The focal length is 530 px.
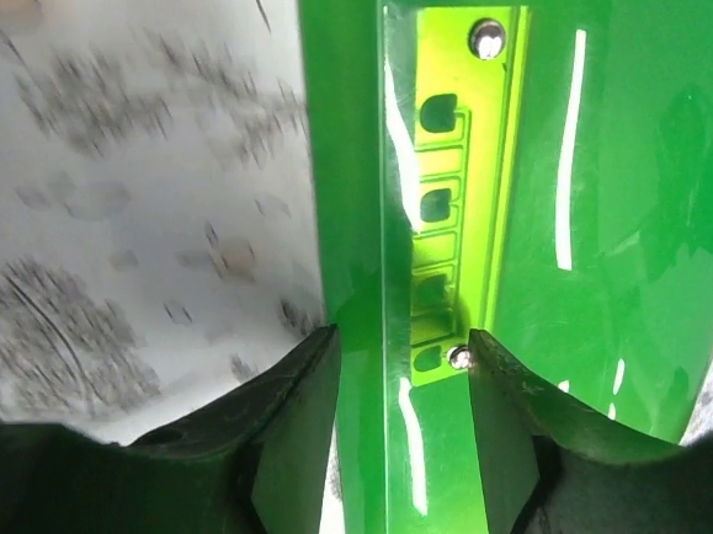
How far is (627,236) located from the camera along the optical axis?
19.0 centimetres

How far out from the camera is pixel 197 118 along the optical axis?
111mm

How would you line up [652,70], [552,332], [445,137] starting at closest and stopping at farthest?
[445,137], [652,70], [552,332]

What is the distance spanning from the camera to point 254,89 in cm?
11.3

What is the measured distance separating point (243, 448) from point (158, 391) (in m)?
0.08

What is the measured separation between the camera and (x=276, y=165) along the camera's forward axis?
0.12 metres

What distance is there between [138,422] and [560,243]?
0.447 feet

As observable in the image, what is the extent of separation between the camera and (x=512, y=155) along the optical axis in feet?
0.47

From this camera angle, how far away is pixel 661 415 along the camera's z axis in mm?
285

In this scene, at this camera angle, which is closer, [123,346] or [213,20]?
[213,20]

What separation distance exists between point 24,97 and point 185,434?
0.07 m

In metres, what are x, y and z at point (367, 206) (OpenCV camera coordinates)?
(0.003, -0.015, 0.133)

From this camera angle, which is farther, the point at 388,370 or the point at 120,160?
the point at 388,370

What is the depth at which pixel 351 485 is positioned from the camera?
182mm

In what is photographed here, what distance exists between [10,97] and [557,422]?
0.10m

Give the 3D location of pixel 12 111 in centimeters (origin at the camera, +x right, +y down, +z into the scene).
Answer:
(-5.9, -2.7, 9.7)

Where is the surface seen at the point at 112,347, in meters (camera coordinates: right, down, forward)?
(-0.055, 0.018, 0.125)

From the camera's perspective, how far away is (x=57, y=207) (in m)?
0.11

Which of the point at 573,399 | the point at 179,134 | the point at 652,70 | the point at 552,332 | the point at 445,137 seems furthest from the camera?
the point at 552,332

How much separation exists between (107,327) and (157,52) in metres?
0.06

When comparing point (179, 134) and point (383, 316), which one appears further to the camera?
point (383, 316)

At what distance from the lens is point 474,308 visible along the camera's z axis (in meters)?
0.17

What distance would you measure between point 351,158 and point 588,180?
0.09m
